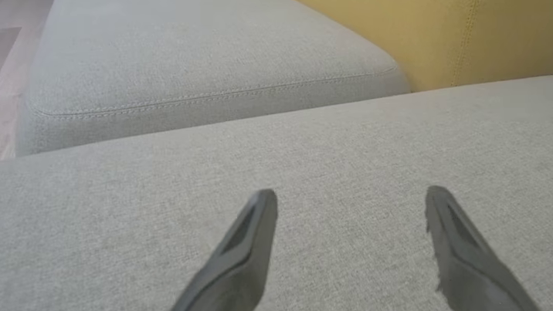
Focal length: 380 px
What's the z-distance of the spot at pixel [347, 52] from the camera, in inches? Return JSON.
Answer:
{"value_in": 24.0}
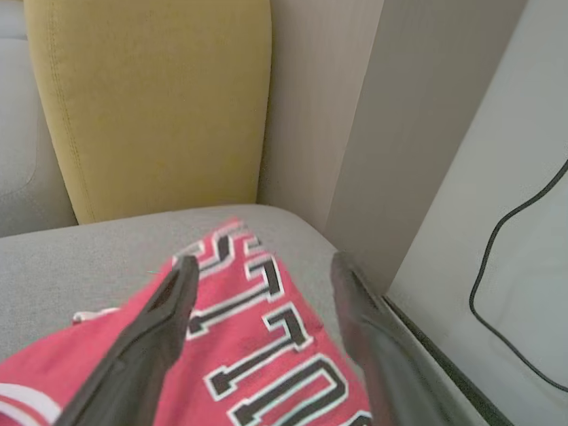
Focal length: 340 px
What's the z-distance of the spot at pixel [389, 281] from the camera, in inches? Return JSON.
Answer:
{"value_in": 28.9}
